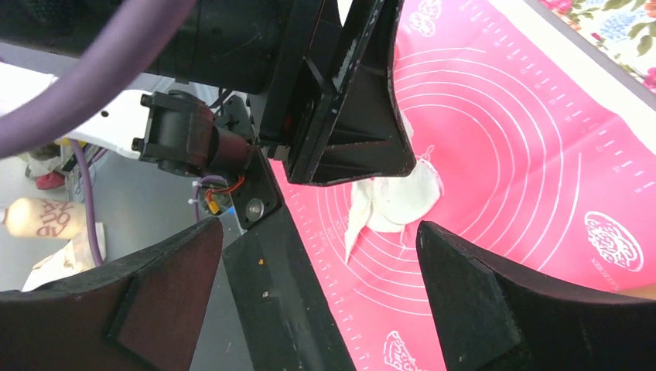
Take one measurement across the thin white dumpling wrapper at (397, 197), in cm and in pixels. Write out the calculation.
Physical size ≈ 7.0 cm
Opposite edges: (374, 208), (440, 180)
Size in pixels = √((440 - 374)² + (208 - 180)²) = 72 px
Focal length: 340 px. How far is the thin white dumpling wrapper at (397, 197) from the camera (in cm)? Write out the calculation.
Distance from the camera = focal length · physical size / size in pixels = 340 · 7.0 / 72 = 33.1 cm
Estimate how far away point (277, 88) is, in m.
0.14
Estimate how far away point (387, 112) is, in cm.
17.0
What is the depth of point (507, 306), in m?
0.07
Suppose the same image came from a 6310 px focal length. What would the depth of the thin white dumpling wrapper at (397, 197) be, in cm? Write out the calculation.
Distance from the camera = focal length · physical size / size in pixels = 6310 · 7.0 / 72 = 613.5 cm
